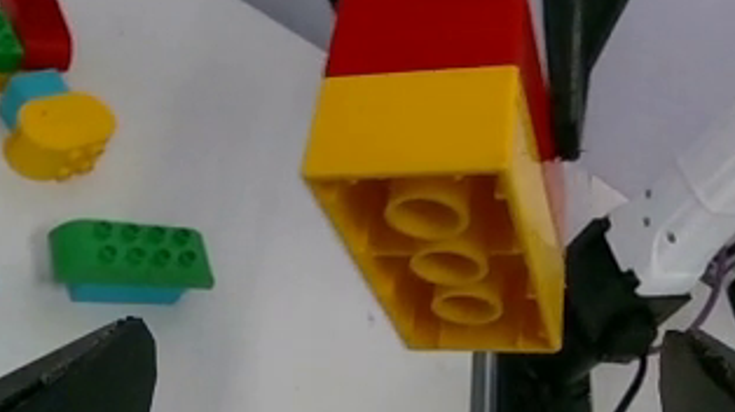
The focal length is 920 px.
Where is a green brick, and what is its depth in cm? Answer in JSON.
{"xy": [97, 251], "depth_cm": 50.2}
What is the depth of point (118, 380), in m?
0.135
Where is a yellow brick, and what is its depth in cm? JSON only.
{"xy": [424, 174], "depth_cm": 13.1}
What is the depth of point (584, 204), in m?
0.932
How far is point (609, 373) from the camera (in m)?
0.811
